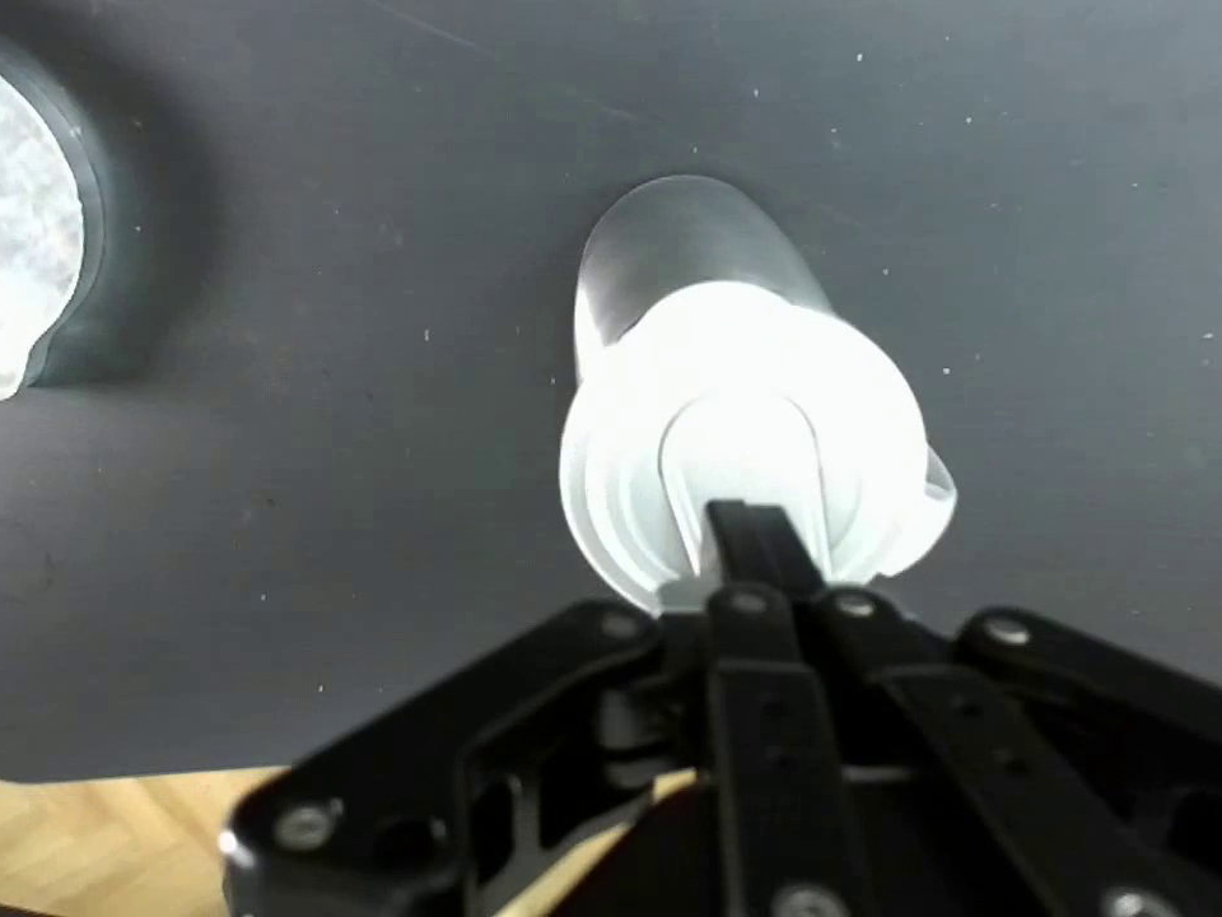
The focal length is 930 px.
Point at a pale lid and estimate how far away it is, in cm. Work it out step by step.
Location: (736, 396)
Endpoints: (560, 462), (919, 413)
Apparent size = sqrt((919 - 560)**2 + (462 - 413)**2) = 362 px
True size ~ 8.4 cm
Depth = focal length * true size / apparent size = 930 * 8.4 / 362 = 21.6 cm
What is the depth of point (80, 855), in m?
1.57
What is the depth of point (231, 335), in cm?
46.9
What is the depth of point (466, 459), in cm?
49.0
